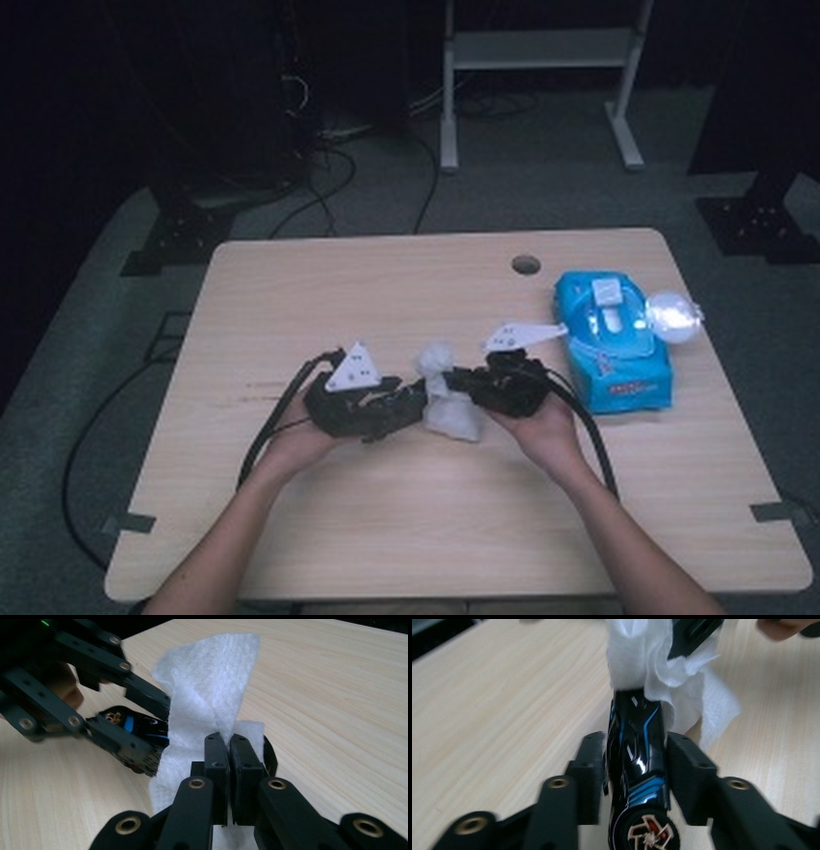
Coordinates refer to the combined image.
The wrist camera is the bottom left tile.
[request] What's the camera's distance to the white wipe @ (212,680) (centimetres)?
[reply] About 13 centimetres from the camera.
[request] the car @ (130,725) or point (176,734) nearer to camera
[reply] Looks like point (176,734).
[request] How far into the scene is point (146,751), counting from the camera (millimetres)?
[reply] The camera is 128 millimetres from point (146,751).
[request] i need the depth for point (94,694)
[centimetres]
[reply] The depth is 30 centimetres.
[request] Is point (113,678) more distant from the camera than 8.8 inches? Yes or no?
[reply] No
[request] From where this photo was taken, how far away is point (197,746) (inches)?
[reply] Approximately 5 inches.
